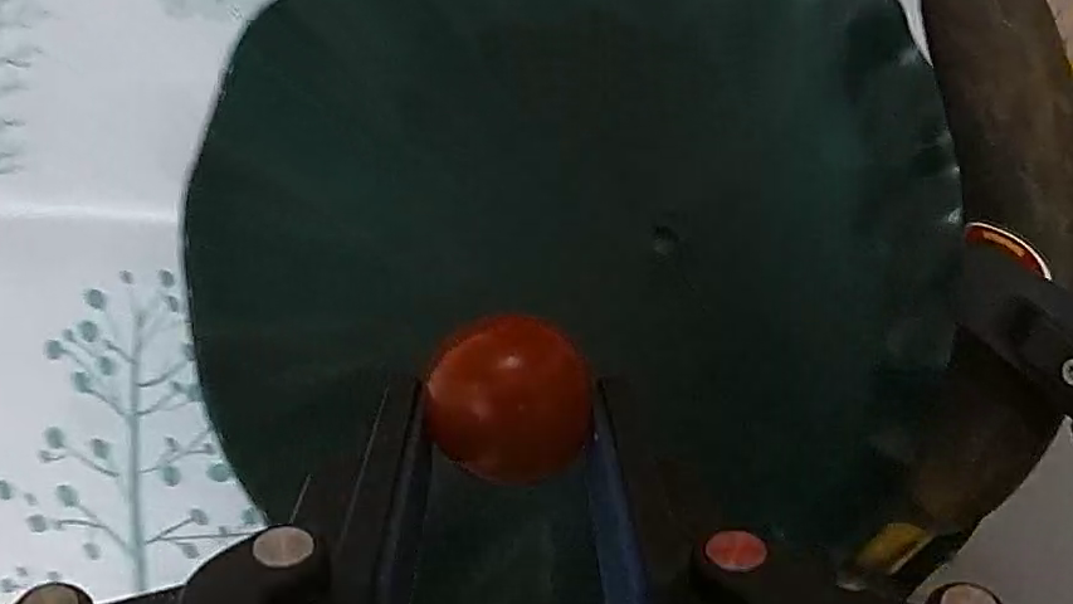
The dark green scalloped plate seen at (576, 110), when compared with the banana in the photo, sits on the left.
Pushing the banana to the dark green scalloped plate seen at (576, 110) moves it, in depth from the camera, farther
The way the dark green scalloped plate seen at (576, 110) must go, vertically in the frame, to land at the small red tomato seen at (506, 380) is down.
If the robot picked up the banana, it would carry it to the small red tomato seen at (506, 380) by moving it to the left in the frame.
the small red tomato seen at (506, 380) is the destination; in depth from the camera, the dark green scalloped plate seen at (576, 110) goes closer
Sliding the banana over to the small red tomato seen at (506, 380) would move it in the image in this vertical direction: down.
